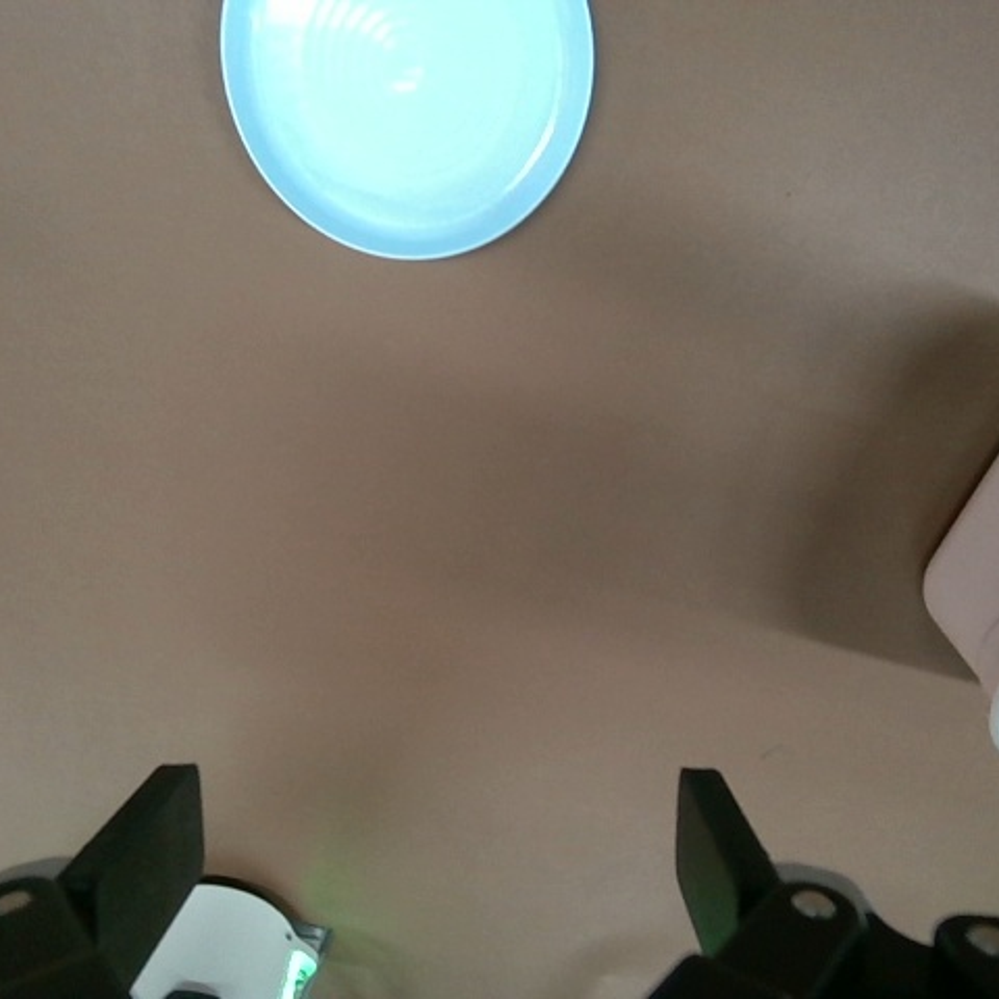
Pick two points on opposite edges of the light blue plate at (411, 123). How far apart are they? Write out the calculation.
Real size ≈ 17.7 cm
Opposite edges: (238, 130), (581, 130)
Size in the image = 581 − 238 = 343 px
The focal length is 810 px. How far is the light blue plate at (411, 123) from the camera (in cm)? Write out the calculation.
Distance from the camera = focal length × real size ÷ size in the image = 810 × 17.7 ÷ 343 = 41.8 cm
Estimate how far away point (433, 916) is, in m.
0.716
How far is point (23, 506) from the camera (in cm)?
52.1
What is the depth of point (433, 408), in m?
0.502
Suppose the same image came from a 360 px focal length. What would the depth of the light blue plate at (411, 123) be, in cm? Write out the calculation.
Distance from the camera = focal length × real size ÷ size in the image = 360 × 17.7 ÷ 343 = 18.6 cm
